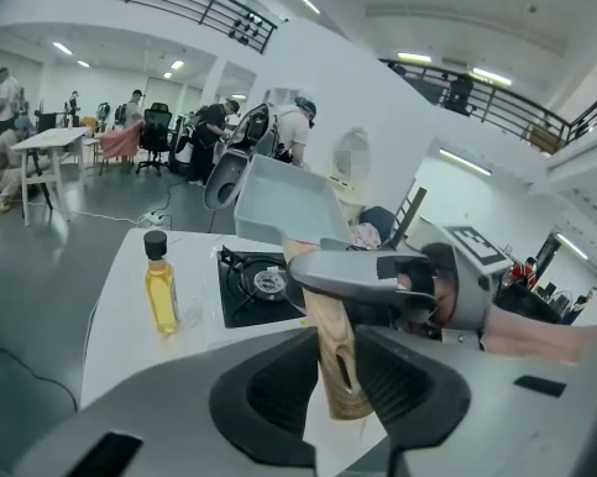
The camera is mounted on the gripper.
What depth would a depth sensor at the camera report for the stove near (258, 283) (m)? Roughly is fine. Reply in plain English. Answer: The distance from the camera to the stove near (258, 283) is 0.4 m.
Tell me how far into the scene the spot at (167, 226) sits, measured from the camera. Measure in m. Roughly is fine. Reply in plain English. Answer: The camera depth at the spot at (167, 226) is 1.8 m.
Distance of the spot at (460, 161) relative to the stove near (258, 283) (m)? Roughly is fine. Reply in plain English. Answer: Between the stove near (258, 283) and the spot at (460, 161), the distance is 4.6 m.
